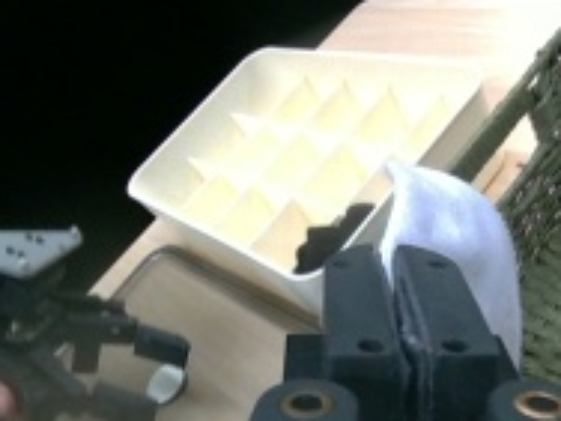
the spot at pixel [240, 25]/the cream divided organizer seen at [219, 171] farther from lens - The spot at pixel [240, 25].
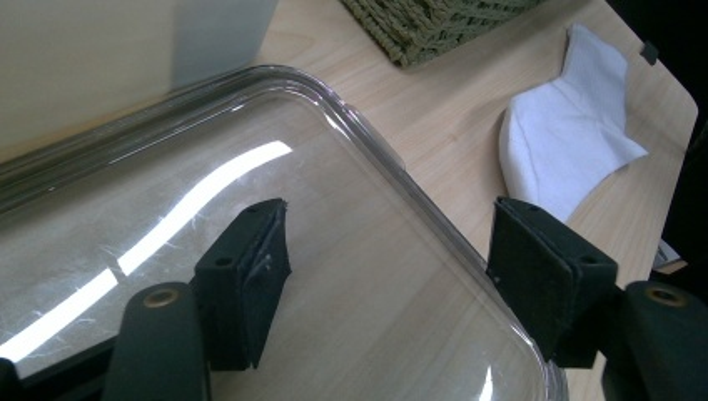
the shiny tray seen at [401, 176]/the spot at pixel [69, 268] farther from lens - The shiny tray seen at [401, 176].
